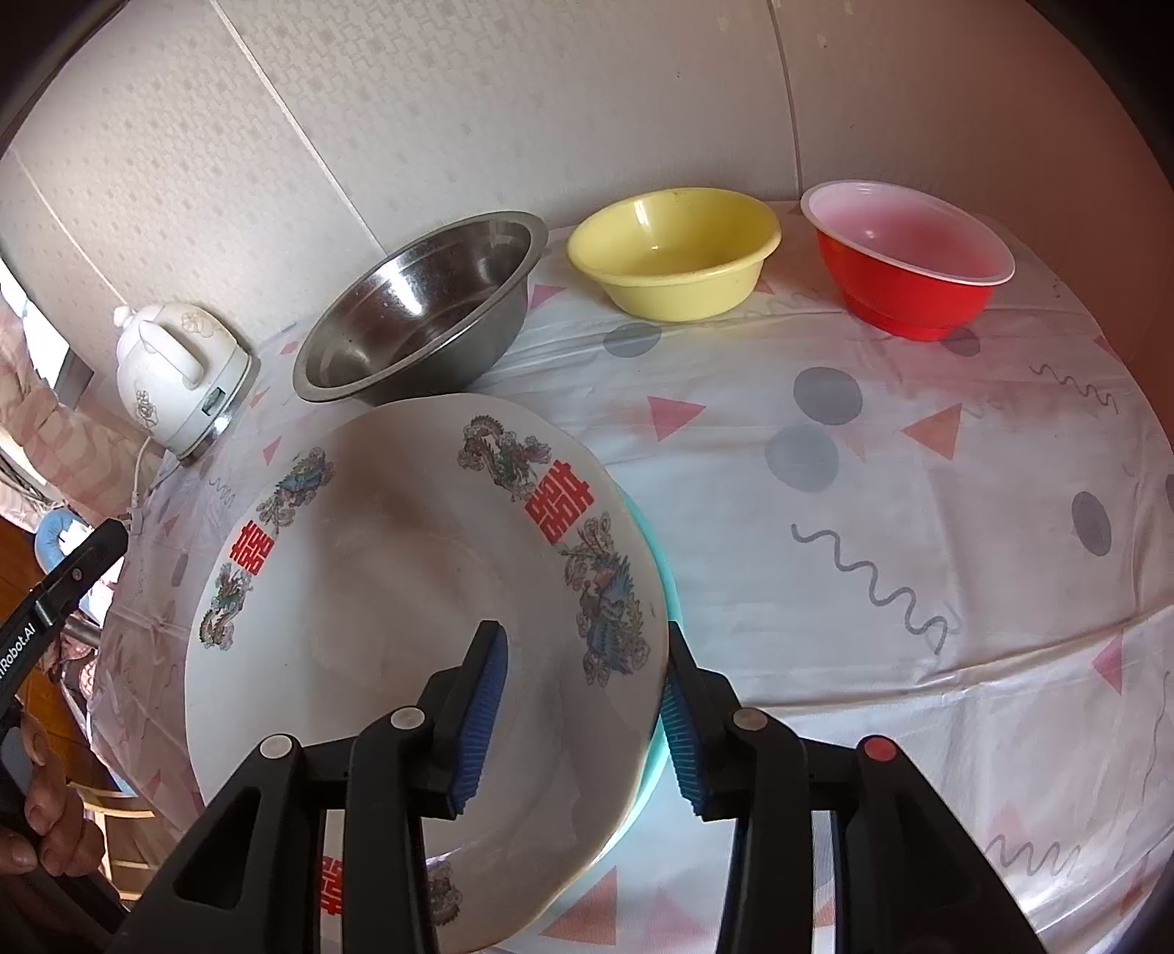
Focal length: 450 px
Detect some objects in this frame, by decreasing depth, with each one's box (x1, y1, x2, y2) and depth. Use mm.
1. stainless steel bowl: [294, 211, 547, 404], 299 mm
2. yellow plastic bowl: [567, 188, 781, 321], 243 mm

